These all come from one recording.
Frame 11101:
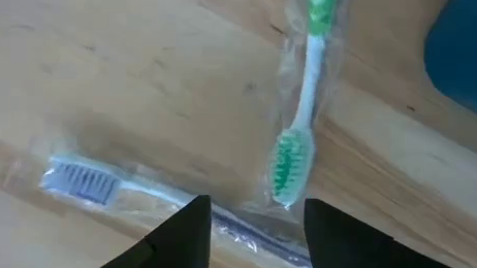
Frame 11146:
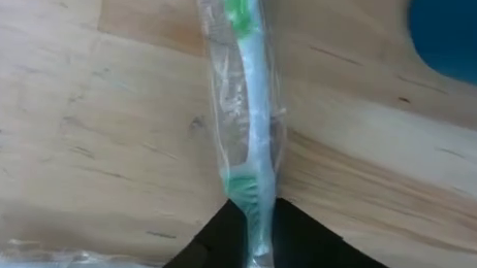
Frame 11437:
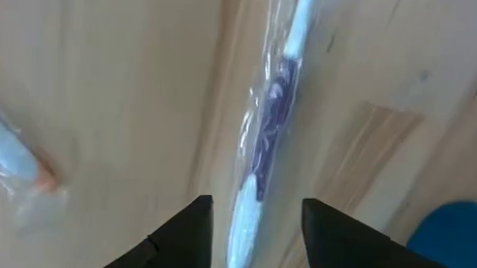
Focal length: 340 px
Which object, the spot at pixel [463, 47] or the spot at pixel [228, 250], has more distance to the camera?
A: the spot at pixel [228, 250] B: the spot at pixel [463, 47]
A: the spot at pixel [228, 250]
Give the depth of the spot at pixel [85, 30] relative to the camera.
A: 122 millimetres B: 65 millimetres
A: 122 millimetres
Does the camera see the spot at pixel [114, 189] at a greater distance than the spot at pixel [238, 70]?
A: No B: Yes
B: Yes
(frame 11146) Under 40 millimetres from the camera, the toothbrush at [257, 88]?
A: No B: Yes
A: No
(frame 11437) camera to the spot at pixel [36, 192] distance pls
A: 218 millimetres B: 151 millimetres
B: 151 millimetres
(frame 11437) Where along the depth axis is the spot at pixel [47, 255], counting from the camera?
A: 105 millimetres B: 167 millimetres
B: 167 millimetres
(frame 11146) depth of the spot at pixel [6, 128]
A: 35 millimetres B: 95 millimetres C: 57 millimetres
B: 95 millimetres
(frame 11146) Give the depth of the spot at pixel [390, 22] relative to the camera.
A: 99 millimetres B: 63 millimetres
A: 99 millimetres
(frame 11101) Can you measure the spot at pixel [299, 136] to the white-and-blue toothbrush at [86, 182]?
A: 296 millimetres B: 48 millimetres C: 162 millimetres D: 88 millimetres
D: 88 millimetres
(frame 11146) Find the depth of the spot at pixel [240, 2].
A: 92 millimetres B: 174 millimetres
A: 92 millimetres
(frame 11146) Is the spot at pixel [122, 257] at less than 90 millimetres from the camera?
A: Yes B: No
B: No
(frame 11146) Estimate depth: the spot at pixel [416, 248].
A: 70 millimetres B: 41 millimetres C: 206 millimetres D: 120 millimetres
D: 120 millimetres
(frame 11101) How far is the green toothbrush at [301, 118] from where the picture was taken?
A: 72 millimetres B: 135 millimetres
B: 135 millimetres
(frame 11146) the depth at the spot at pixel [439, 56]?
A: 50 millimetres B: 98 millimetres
B: 98 millimetres
